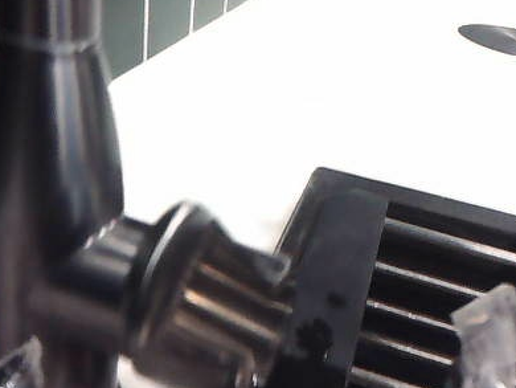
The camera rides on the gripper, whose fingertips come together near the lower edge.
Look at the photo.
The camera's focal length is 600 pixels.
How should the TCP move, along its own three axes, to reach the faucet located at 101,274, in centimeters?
Left: 4.3 cm, down: 3.1 cm, forward: 5.9 cm
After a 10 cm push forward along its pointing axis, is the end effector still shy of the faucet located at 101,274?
Nope
